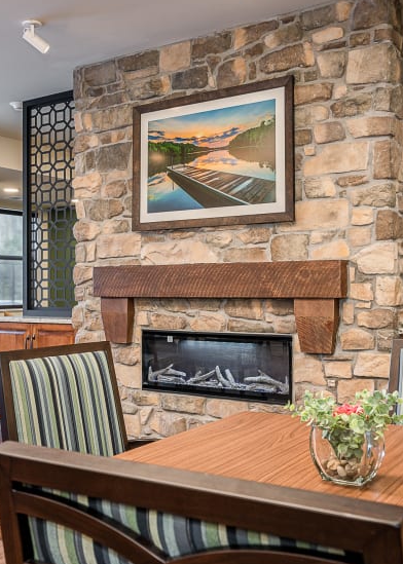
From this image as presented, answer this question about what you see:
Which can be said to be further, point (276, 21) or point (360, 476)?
point (276, 21)

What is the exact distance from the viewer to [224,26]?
12.9ft

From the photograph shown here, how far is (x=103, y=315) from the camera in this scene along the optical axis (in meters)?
4.43

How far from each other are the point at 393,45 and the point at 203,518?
330 cm

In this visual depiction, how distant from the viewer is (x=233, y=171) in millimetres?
3912

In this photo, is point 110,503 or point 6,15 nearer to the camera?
point 110,503

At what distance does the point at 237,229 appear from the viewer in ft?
12.8

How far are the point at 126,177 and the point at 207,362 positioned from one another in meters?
1.35

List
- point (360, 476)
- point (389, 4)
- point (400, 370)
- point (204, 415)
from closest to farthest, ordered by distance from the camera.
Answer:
point (360, 476)
point (400, 370)
point (389, 4)
point (204, 415)

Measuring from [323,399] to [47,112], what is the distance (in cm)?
469

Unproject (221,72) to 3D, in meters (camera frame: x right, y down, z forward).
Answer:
(0.12, -1.25, 3.98)

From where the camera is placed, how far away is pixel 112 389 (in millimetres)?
2037

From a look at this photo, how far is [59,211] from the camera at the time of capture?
7.65 m

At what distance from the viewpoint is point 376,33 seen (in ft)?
11.2

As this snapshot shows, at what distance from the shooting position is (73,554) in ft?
2.37

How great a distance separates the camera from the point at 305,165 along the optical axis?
143 inches

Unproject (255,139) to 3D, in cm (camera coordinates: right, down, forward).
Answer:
(31, -82, 382)

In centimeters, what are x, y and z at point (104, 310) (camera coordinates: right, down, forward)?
(-64, 19, 442)

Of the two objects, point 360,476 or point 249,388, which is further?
point 249,388

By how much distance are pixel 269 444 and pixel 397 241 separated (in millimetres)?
2007

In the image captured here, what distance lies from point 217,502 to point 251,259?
3.27 meters

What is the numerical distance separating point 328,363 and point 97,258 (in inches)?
71.9

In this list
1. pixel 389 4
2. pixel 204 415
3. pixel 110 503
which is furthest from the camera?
pixel 204 415
